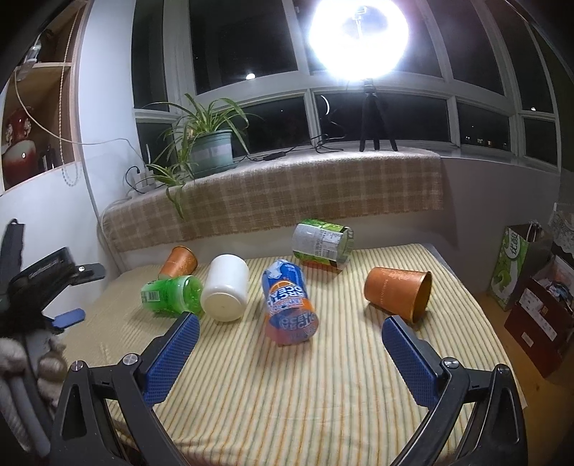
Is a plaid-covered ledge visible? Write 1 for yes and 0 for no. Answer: 1
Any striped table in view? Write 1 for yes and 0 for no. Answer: 1
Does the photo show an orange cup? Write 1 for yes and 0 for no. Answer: 1
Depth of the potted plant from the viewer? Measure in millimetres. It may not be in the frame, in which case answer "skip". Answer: 547
